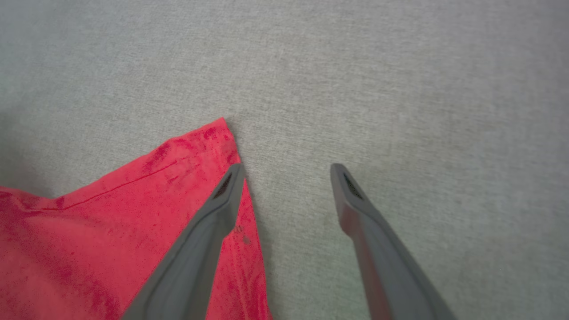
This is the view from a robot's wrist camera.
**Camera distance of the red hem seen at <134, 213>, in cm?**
16.1 centimeters

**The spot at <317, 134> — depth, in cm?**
15.2 centimeters

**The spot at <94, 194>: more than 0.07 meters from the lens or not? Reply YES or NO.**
YES

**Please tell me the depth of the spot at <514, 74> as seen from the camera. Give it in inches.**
5.7 inches

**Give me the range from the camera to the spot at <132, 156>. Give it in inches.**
6.7 inches

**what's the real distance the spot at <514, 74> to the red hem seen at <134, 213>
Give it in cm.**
29.4 centimeters

